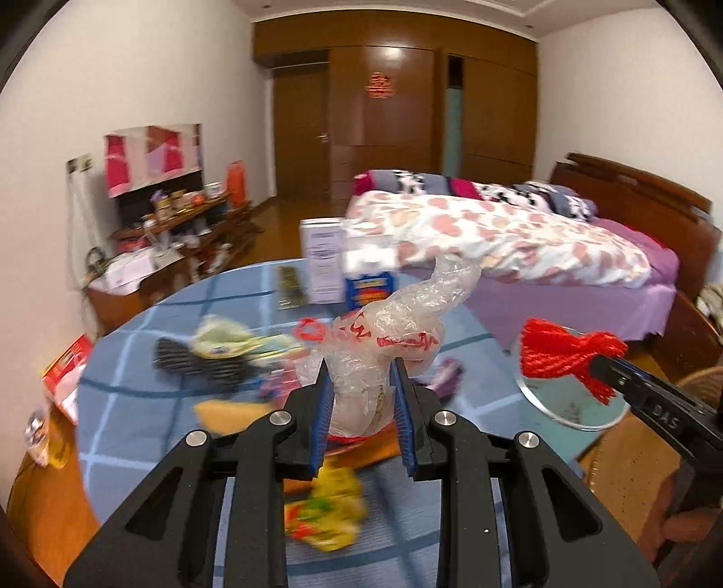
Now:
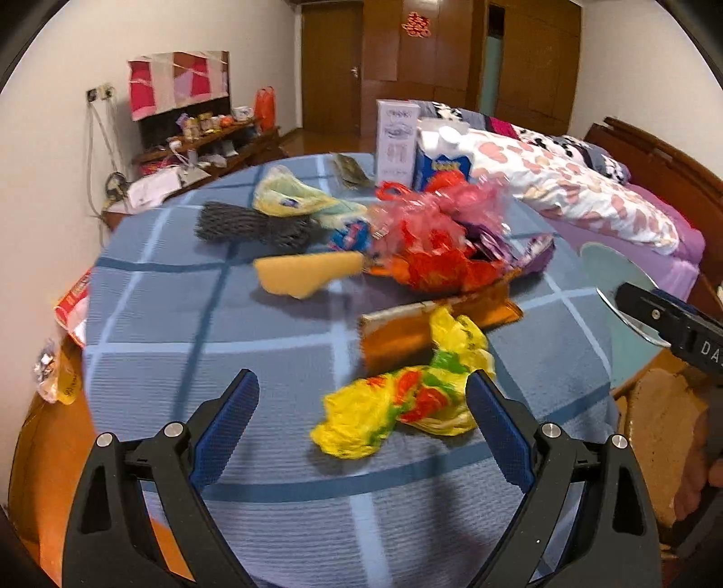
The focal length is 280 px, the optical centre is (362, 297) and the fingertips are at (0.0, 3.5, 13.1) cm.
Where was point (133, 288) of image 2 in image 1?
[111, 409]
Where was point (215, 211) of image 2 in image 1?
[165, 350]
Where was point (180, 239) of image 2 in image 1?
[143, 366]
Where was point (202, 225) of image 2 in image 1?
[157, 359]
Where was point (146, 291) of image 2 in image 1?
[121, 412]
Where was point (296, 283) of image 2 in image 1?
[224, 428]
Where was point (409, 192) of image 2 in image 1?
[323, 331]
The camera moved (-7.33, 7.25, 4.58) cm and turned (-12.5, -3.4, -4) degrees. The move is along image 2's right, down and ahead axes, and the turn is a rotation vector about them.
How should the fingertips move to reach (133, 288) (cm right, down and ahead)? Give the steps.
Same point in image 1: (111, 409)
Lens distortion: too large to triangulate
Depth by eye ≈ 20.7 cm
Right of the camera ≈ -22.6 cm
Down from the camera ≈ -0.8 cm
Offset = (right, down, depth) - fingertips = (-22.6, -0.8, 20.7) - (0.0, 3.5, 13.1) = (-22.6, -4.3, 7.6) cm
Between the fingers? no
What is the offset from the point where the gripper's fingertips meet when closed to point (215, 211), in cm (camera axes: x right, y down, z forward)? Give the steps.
Same point in image 1: (165, 350)
Lens distortion: too large to triangulate
Depth by eye ≈ 24.6 cm
Right of the camera ≈ -14.8 cm
Down from the camera ≈ -8.7 cm
Offset = (right, down, depth) - fingertips = (-14.8, -8.7, 24.6) - (0.0, 3.5, 13.1) = (-14.8, -12.2, 11.5) cm
Between the fingers? no
